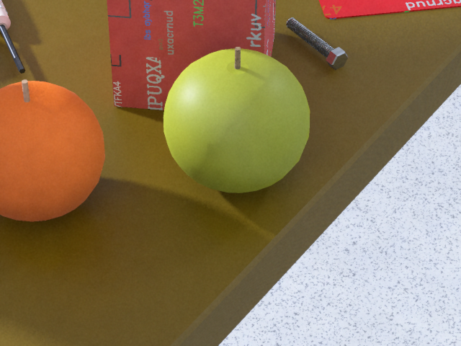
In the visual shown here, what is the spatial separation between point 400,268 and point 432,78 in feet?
3.321

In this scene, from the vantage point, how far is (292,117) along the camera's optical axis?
0.559 meters

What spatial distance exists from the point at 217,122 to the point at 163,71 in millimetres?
74

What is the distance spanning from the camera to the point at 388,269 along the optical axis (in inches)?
64.76

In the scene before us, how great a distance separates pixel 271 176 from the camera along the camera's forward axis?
567 mm

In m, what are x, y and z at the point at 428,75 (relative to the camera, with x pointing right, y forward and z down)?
(0.098, 0.653, -0.048)

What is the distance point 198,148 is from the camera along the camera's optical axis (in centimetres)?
55.7

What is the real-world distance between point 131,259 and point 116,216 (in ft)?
0.088

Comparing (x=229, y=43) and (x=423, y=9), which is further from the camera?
(x=423, y=9)

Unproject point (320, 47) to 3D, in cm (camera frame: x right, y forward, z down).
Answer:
(4.5, 65.9, -6.2)

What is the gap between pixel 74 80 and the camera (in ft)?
2.128

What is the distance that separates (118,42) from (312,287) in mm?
1046

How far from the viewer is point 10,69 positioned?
0.654 m

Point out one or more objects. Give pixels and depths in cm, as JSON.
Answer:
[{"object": "bolt", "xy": [331, 54], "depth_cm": 65.1}]

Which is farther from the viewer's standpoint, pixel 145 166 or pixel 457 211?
pixel 457 211

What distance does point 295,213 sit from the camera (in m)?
0.581

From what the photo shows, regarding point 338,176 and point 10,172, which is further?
point 338,176

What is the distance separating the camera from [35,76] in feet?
2.135
